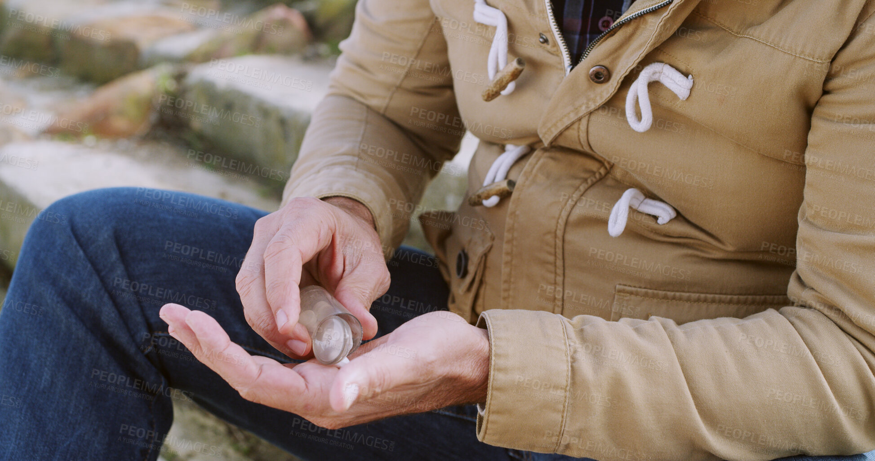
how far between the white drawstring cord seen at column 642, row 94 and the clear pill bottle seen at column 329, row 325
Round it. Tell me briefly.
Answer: About 10in, straight-line.
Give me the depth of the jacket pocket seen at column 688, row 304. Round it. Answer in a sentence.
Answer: I'd estimate 25in.
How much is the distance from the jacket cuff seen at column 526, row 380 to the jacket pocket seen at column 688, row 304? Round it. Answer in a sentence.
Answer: My estimate is 7in.
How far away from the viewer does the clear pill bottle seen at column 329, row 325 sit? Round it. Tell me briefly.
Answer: Depth: 22in.
